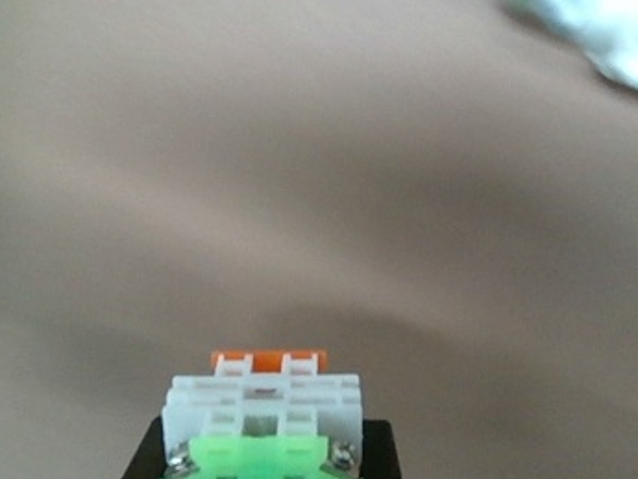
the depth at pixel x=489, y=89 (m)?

0.188 m

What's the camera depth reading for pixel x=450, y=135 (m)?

0.194 m

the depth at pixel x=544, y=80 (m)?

0.185 m

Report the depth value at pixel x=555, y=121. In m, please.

0.189 m

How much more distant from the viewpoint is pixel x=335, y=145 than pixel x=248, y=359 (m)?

0.045 m

